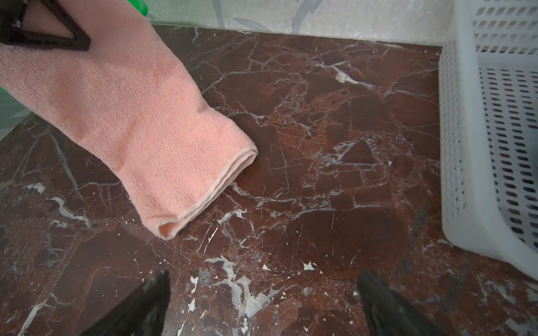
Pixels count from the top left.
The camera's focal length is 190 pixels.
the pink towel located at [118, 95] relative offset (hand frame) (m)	left 0.183, up 0.057, forward 0.202
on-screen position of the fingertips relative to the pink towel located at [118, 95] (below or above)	below
